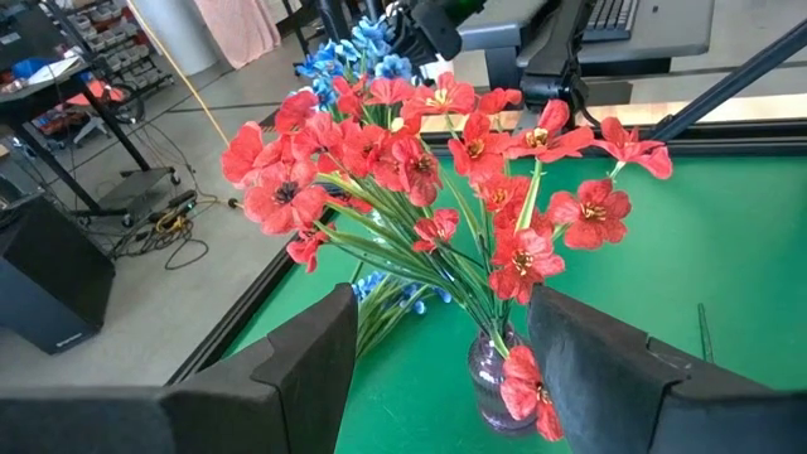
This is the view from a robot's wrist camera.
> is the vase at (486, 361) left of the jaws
no
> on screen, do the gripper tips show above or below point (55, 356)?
In the shot, the gripper tips are above point (55, 356).
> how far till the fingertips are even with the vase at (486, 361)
Something like 18.5 centimetres.
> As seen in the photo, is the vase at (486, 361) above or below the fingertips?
In the photo, the vase at (486, 361) is below the fingertips.
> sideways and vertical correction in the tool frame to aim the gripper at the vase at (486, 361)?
Shift 5.5 centimetres right and 16.2 centimetres down.
